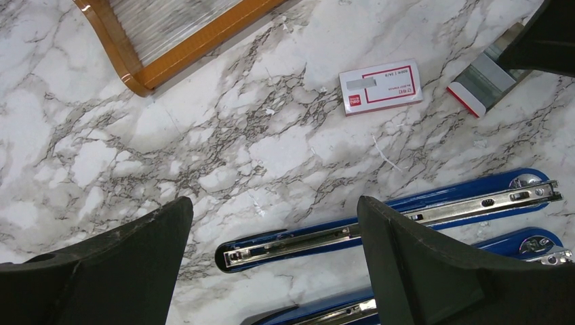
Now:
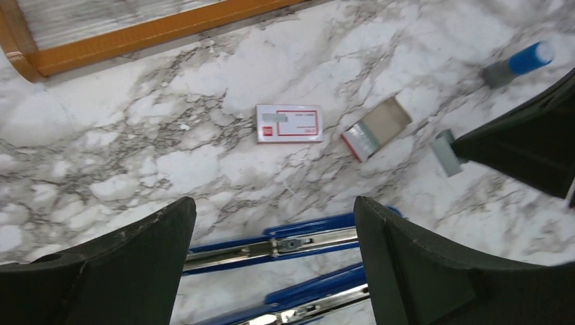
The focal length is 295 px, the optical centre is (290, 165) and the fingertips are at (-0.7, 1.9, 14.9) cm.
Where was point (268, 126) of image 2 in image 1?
[354, 94]
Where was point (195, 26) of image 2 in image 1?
[264, 5]
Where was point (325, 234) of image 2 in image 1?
[437, 209]
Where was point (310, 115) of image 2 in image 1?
[403, 72]
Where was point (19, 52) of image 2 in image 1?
[129, 74]
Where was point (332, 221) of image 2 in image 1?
[445, 192]
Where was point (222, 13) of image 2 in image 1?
out of view
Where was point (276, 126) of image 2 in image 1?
[364, 92]
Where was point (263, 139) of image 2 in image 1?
[351, 110]
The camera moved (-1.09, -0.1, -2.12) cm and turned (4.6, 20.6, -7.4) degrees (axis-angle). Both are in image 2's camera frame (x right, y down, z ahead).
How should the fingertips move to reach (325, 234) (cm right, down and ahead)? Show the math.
Same point in image 1: (437, 209)
Lens distortion: small, but the point shifts too little to triangulate reliably
Estimated depth ≈ 27.7 cm
Right of the camera = (x − centre x) × depth ÷ focal length = (325 − 290) × 27.7 ÷ 295 = 3.3 cm
Down from the camera = (y − centre y) × depth ÷ focal length = (234 − 165) × 27.7 ÷ 295 = 6.5 cm
Offset = (right, down, depth) − fingertips = (3.3, 6.5, 27.7) − (-0.7, 1.9, 14.9) = (4.0, 4.6, 12.8) cm
Would the fingertips close on that exact spot? no
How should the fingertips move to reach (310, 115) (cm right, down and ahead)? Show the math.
Same point in image 1: (403, 72)
Lens distortion: small, but the point shifts too little to triangulate reliably
Estimated depth ≈ 30.6 cm
Right of the camera = (x − centre x) × depth ÷ focal length = (310 − 290) × 30.6 ÷ 295 = 2.1 cm
Down from the camera = (y − centre y) × depth ÷ focal length = (115 − 165) × 30.6 ÷ 295 = -5.2 cm
Offset = (right, down, depth) − fingertips = (2.1, -5.2, 30.6) − (-0.7, 1.9, 14.9) = (2.8, -7.1, 15.7) cm
Would the fingertips close on that exact spot? no
